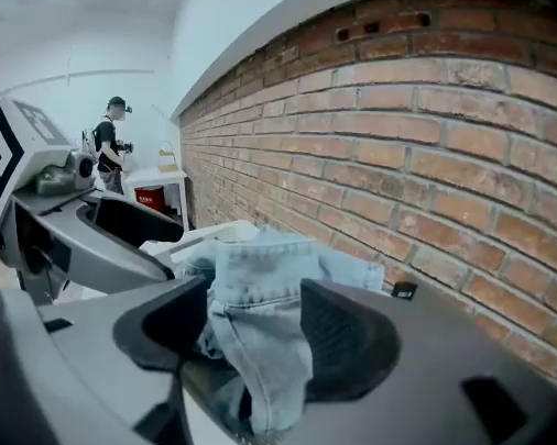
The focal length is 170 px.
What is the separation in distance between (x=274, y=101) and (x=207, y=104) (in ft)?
2.362

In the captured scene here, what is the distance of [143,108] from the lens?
1327mm

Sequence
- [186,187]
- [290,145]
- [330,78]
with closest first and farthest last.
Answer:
[330,78] < [290,145] < [186,187]

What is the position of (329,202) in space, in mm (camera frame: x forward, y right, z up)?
(414, 131, 49)

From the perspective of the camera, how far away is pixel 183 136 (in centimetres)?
155.8

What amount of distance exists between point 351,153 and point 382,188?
0.102m

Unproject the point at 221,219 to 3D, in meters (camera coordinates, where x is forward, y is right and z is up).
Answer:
(1.003, -0.354, 0.016)

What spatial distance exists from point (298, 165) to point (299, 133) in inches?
3.61

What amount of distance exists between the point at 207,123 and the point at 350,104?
3.212 ft

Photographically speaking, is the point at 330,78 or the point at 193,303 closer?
the point at 193,303

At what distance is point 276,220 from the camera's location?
0.591 metres

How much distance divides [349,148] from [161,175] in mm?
1739

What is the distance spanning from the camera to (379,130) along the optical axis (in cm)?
27.8

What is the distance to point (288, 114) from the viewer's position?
43.3 centimetres

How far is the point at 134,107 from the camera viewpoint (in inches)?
49.41

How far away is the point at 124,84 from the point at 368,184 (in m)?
2.595

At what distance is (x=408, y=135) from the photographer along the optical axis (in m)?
0.241

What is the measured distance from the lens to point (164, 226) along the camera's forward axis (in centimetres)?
15.6

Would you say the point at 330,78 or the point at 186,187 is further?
the point at 186,187

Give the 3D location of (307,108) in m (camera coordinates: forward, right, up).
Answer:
(0.382, 0.085, 0.304)

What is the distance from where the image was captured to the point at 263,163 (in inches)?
22.72

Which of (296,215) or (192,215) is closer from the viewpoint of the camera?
(296,215)

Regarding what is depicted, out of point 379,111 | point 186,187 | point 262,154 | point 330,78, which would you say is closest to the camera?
point 379,111
